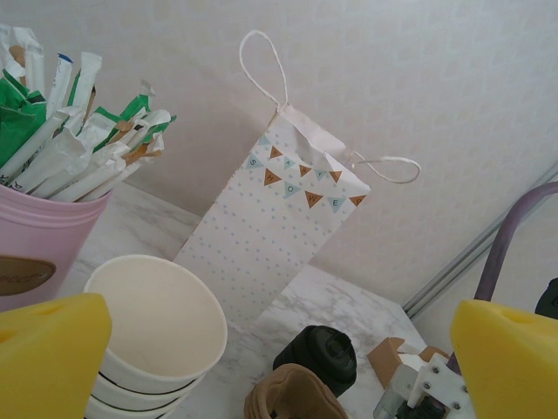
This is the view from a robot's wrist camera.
Q1. With col = 1 - int(2 * x / width), which index would the pink cup at (44, 231) get, column 0 or column 1?
A1. Column 1

Q2. Should a hand pushing the pink cup at (44, 231) toward the gripper rest on its right side, camera's view?
A2. No

